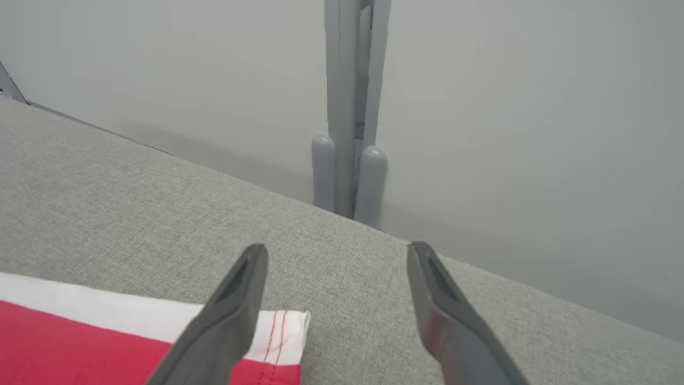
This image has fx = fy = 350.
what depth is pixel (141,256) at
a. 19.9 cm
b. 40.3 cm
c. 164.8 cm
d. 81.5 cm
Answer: a.
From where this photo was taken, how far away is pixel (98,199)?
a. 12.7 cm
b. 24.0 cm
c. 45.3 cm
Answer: b.
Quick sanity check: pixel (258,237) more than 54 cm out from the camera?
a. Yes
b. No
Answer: b.
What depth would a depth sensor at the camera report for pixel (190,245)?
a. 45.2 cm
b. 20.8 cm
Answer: b.
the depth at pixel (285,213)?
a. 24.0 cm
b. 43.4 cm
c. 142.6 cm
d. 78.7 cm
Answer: a.
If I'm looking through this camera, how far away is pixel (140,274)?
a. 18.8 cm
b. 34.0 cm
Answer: a.
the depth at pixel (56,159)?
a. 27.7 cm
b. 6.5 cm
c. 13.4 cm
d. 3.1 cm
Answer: a.
